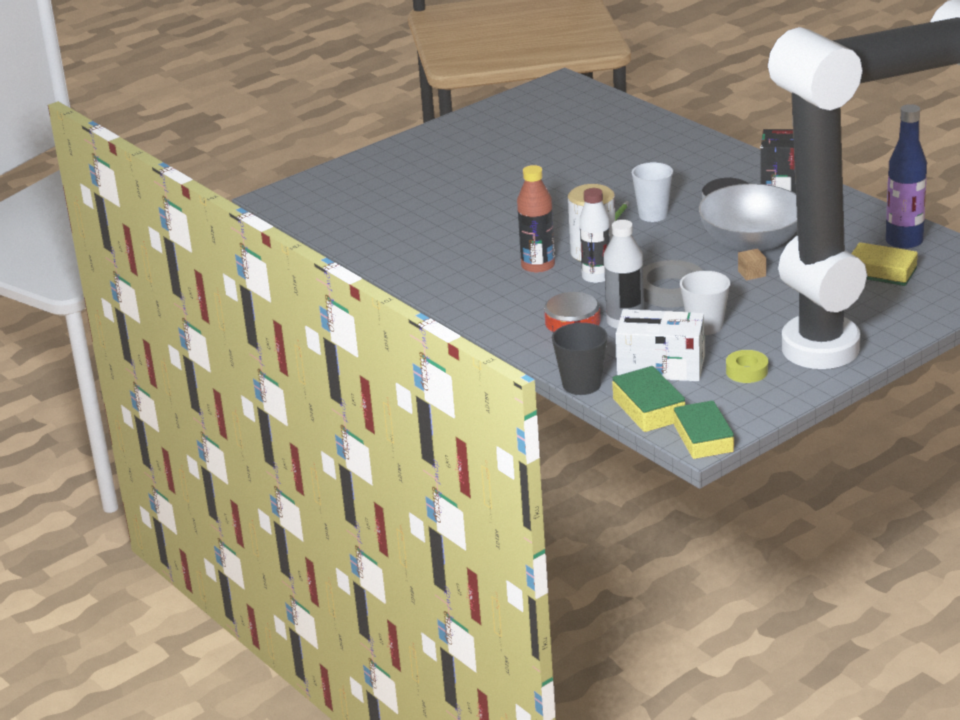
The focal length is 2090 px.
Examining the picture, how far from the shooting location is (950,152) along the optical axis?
4972 millimetres

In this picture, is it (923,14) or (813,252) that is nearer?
(813,252)

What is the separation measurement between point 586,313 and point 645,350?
161 mm

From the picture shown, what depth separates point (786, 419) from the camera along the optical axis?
2938 mm

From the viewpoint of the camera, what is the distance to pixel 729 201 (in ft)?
11.249

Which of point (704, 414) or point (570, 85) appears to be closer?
point (704, 414)

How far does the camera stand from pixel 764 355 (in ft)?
10.011

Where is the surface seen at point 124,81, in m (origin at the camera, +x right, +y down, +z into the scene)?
(-0.964, -0.755, 5.661)

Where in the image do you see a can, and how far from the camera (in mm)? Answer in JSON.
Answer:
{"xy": [571, 310], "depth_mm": 3168}

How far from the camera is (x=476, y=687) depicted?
115.50 inches

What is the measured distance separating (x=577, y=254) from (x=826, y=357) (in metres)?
0.507

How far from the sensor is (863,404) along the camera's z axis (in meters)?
4.069

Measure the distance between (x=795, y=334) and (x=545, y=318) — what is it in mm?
383

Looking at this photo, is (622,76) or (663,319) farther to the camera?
(622,76)

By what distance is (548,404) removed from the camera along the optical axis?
13.593 feet

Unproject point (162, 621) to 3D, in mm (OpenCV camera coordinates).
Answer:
(-552, 455, 3630)

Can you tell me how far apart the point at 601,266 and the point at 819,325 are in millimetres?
413

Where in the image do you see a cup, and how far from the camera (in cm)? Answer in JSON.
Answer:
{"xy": [706, 297], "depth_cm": 310.2}

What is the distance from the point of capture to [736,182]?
11.463ft
